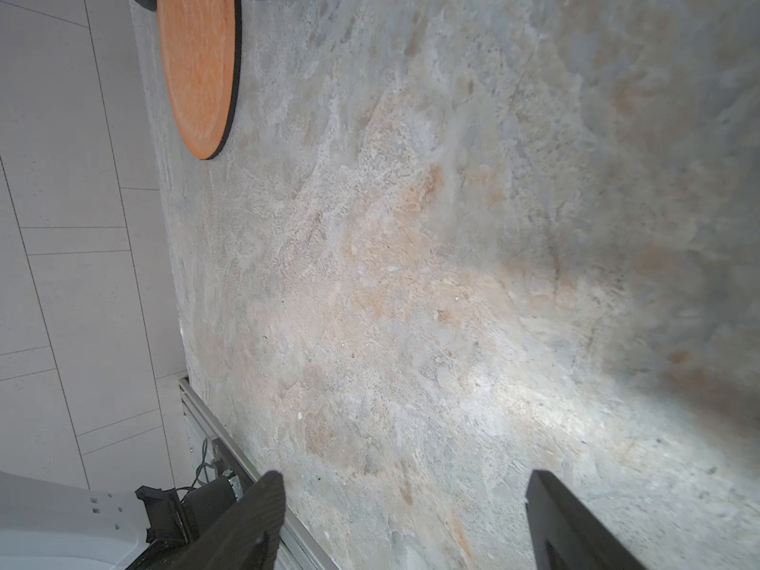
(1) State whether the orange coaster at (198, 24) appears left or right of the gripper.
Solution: Left.
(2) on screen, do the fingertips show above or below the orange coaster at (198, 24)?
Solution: Below.
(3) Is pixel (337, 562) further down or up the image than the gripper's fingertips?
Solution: Down.
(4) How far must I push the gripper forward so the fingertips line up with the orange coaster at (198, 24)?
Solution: 12.3 in.
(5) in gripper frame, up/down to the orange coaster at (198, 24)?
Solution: 6.7 in up.
